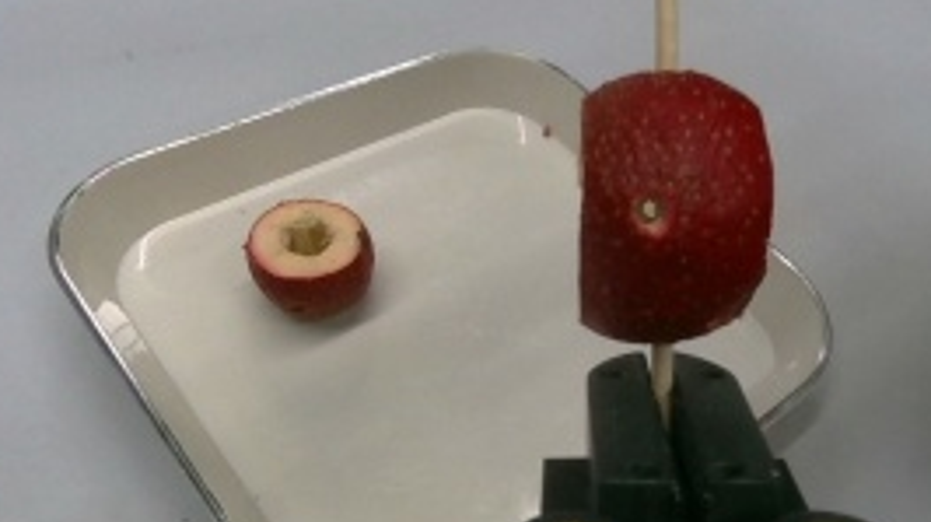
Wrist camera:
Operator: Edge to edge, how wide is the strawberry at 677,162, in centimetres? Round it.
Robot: 2 cm
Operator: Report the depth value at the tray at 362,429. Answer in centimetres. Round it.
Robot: 17 cm
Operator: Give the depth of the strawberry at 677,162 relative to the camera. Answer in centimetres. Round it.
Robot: 8 cm
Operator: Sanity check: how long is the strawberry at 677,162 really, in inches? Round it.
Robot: 1 in
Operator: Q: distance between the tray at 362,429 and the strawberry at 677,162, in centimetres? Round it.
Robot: 12 cm
